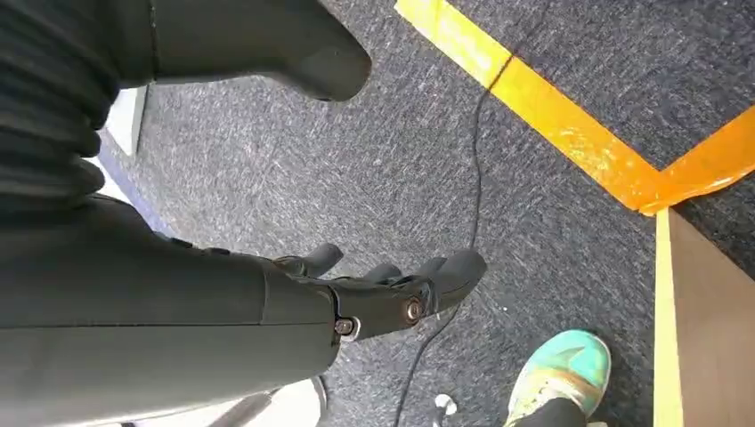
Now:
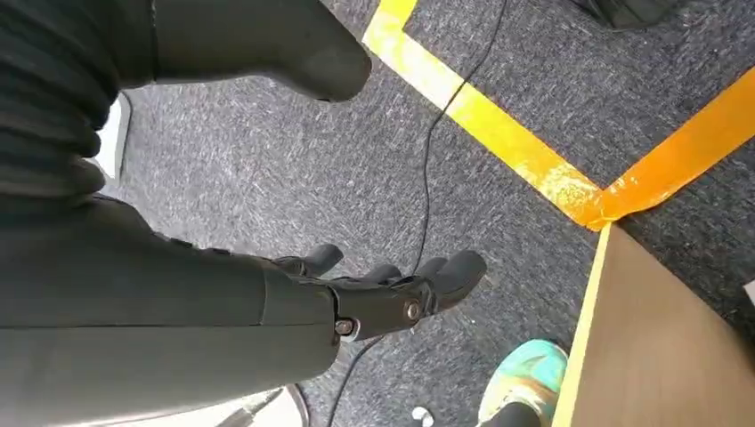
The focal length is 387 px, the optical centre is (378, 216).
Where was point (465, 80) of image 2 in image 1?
[511, 52]
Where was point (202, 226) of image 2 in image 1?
[220, 205]
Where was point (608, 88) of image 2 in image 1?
[675, 57]
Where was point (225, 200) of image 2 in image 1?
[244, 178]
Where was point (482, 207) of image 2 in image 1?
[520, 189]
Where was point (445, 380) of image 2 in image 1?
[471, 368]
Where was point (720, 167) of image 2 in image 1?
out of view
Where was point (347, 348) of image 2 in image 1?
hidden
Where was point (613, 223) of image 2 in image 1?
[670, 208]
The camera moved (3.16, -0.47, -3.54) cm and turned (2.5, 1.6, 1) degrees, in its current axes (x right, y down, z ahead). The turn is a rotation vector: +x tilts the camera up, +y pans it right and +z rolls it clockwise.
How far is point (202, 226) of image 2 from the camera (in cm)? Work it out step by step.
Same point in image 1: (220, 205)
Lens distortion: small
Corrected for the turn = (220, 205) rotated by (-2.5, -1.6, -1) degrees = (207, 225)
Shift in x = 207 - 202 = 5 px, too small to triangulate
Depth: about 109.7 cm
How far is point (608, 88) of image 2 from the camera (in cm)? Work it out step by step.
Same point in image 1: (675, 57)
Lens distortion: small
Corrected for the turn = (675, 57) rotated by (-2.5, -1.6, -1) degrees = (651, 75)
Shift in x = 651 - 608 = 43 px
Pixels from centre = 651 - 378 = 273 px
Depth = (focal length * move right - pixels from centre * move ahead) / shift = (387 * 3.16 - 273 * (-3.54)) / 43 = (1222.92 - (-966.42)) / 43 = 2189.34 / 43 = 50.9 cm
